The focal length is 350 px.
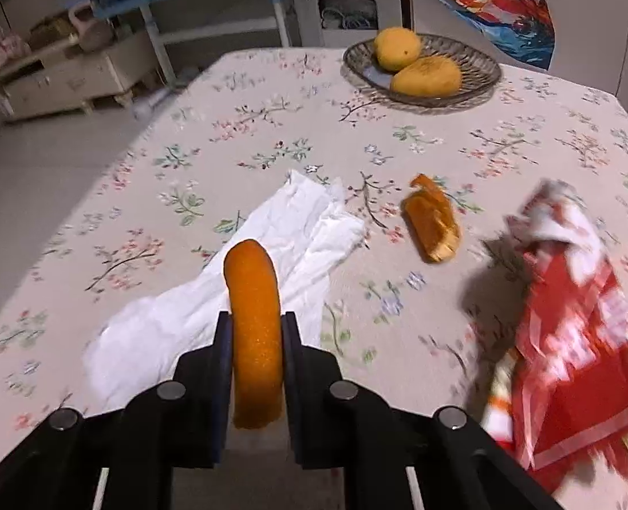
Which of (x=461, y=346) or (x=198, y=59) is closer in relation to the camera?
(x=461, y=346)

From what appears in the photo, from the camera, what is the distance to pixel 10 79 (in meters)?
1.347

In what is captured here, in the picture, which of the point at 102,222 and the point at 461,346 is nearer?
the point at 461,346

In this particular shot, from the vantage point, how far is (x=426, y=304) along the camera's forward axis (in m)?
0.160

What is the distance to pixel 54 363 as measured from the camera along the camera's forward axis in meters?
0.147

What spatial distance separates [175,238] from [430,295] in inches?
5.75

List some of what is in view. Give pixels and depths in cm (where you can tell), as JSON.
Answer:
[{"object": "wire fruit basket", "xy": [476, 83]}, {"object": "flowered counter", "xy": [201, 152], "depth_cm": 25.1}, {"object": "floral-clothed desk", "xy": [258, 129], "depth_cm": 26.3}]

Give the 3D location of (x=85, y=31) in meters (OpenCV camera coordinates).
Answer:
(-0.933, -0.958, 1.030)

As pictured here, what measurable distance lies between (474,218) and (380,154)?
80mm

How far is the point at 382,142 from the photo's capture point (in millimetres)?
240

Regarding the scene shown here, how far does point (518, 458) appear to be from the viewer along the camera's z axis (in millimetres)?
100

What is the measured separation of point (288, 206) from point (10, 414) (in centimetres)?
20.1

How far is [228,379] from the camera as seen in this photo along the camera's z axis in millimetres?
85

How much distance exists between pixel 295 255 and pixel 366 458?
125mm

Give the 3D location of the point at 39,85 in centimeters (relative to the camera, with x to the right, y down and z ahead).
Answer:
(-142.9, -91.4, 128.7)

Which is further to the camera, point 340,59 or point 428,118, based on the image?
point 340,59

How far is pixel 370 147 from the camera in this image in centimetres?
23.8

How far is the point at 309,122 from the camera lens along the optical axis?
26.3cm
